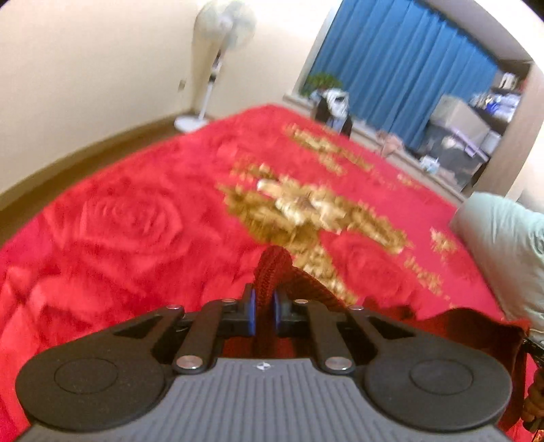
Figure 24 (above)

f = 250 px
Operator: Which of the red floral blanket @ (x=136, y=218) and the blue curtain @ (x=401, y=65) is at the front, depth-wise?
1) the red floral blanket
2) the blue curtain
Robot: 1
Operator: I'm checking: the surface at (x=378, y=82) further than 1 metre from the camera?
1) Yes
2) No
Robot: 1
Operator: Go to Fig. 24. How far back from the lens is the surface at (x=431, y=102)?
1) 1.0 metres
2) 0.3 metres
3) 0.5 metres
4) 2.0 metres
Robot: 4
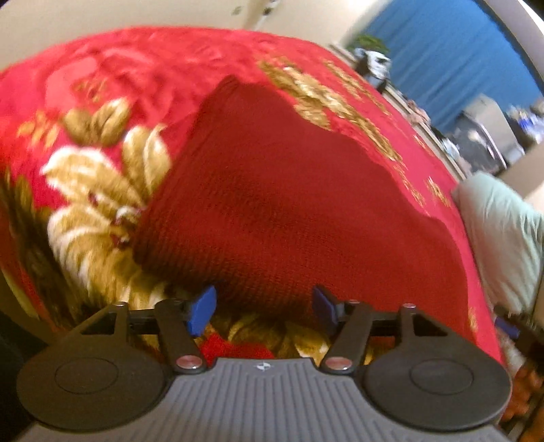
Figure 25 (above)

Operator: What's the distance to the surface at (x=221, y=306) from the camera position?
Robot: 0.2 metres
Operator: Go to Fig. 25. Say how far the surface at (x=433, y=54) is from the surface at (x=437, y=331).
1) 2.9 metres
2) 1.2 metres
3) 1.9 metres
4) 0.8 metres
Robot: 1
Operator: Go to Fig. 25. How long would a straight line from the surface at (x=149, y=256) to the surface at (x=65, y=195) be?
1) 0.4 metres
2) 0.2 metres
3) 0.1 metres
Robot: 3
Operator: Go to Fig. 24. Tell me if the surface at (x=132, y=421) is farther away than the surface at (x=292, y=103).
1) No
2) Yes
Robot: 1
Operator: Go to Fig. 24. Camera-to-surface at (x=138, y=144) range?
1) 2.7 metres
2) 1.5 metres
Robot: 2
